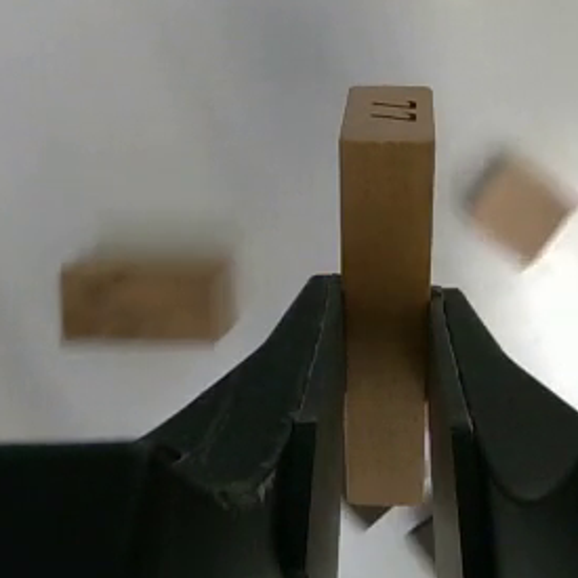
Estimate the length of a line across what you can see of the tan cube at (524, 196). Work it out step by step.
Physical size ≈ 3.0 cm
Endpoints: (494, 238), (543, 172)
Apparent size = √((543 − 494)² + (238 − 172)²) = 82 px
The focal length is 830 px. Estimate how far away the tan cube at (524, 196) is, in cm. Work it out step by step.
Depth = focal length × physical size ÷ apparent size = 830 × 3.0 ÷ 82 = 30.4 cm
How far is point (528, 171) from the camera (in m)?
0.302
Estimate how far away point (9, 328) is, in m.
0.341
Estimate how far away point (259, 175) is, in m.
0.334
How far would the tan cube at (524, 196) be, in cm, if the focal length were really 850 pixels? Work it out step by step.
Depth = focal length × physical size ÷ apparent size = 850 × 3.0 ÷ 82 = 31.1 cm
